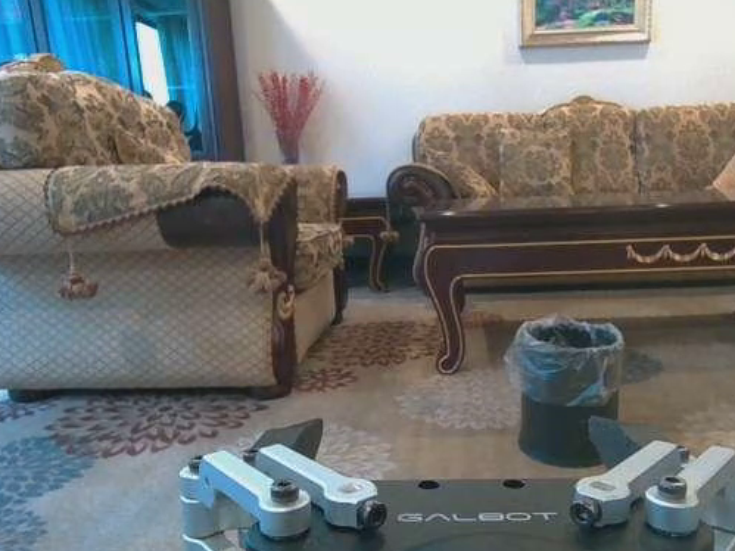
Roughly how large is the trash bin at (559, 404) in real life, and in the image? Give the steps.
Actual size ≈ 34.8 cm
Opposite edges: (554, 465), (567, 318)
Apparent size = √((567 - 554)² + (465 - 318)²) = 148 px
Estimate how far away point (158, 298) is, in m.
1.606
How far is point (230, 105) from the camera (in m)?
3.554
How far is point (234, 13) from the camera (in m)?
3.595
